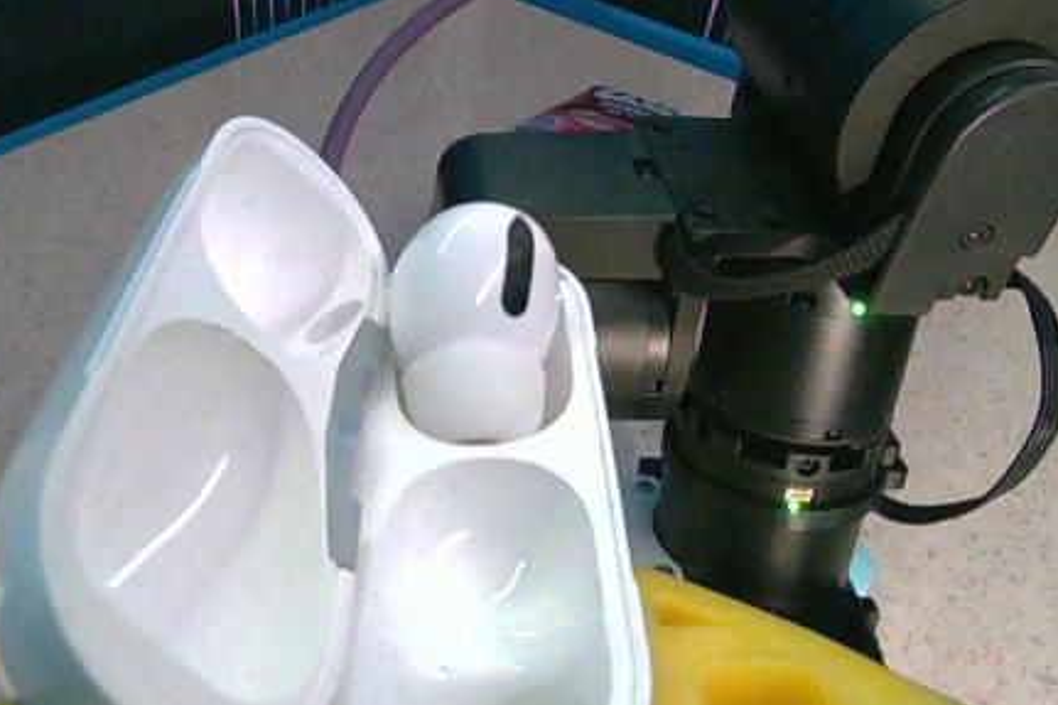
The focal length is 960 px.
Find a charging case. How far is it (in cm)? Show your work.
Location: (239, 568)
Endpoints: (57, 379), (648, 679)
Size in pixels = sqrt((648 - 57)^2 + (679 - 379)^2) = 663 px
Actual size ≈ 4.0 cm
Depth = focal length * actual size / size in pixels = 960 * 4.0 / 663 = 5.8 cm
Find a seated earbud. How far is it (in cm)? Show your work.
Location: (472, 286)
Endpoints: (391, 323), (556, 323)
Size in pixels = 556 - 391 = 165 px
Actual size ≈ 1.4 cm
Depth = focal length * actual size / size in pixels = 960 * 1.4 / 165 = 8.1 cm
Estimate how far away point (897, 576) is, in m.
0.402
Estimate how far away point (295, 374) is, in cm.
7.0
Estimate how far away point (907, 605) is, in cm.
39.1
